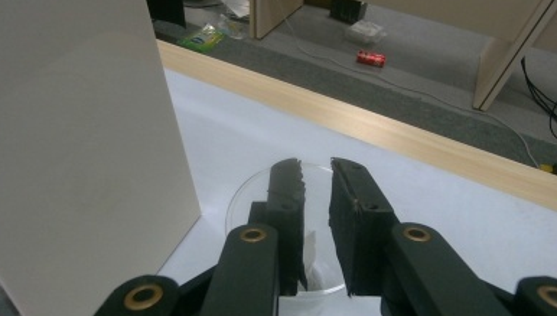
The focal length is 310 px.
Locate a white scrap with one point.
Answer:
(310,251)

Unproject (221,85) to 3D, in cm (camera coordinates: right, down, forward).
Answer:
(-7.0, -8.9, 39.1)

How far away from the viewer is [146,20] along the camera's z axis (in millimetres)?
134

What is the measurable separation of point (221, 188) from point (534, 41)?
1432 mm

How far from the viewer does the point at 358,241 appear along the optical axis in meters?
0.074

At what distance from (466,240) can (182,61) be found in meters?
0.384

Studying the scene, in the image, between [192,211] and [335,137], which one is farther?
[335,137]

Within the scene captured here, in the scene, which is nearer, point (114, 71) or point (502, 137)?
point (114, 71)

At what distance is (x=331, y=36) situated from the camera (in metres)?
1.773

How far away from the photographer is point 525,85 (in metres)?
1.550

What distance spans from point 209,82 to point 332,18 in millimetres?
1760

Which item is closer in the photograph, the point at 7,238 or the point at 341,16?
the point at 7,238

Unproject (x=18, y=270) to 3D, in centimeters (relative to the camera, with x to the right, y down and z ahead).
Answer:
(-9.9, 4.3, 12.0)

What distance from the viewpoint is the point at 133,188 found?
164mm

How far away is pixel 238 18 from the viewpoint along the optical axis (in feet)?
5.809

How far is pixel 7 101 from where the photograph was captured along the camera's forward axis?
0.097 m

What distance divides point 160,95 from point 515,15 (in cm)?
143.4

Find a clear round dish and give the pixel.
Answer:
(251, 192)

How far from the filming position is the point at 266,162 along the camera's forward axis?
290 millimetres
